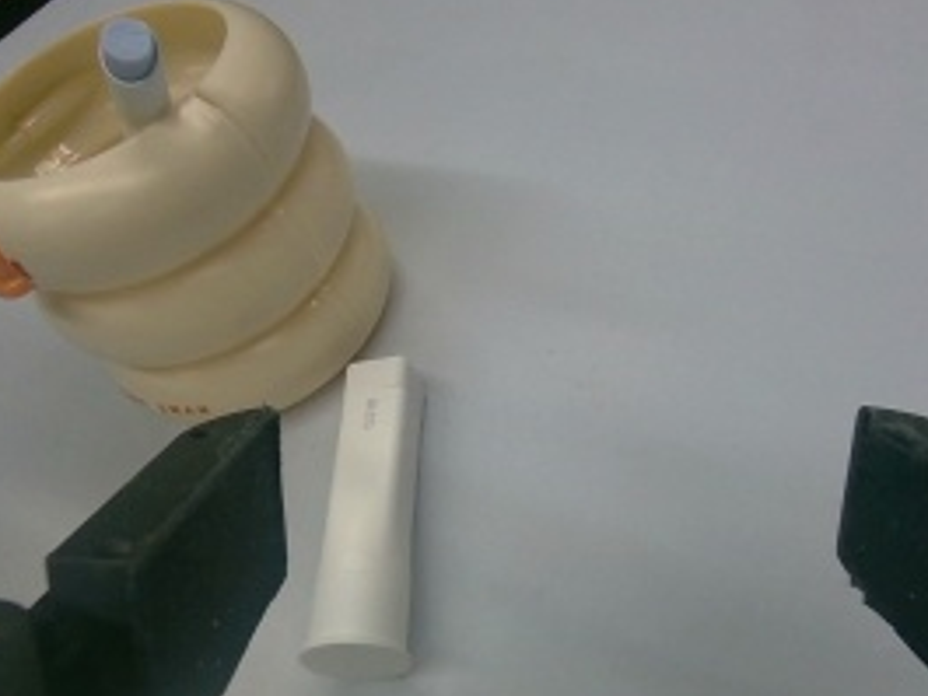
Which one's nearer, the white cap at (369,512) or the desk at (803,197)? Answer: The white cap.
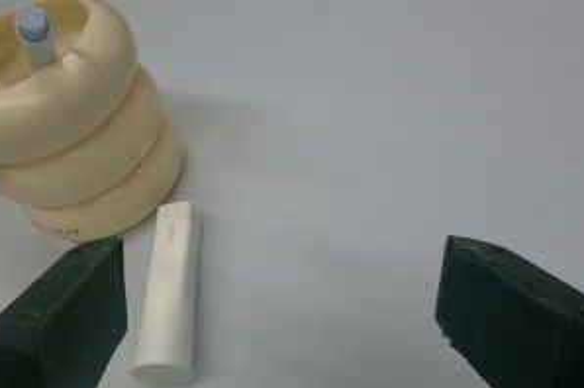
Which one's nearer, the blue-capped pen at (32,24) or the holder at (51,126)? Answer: The blue-capped pen.
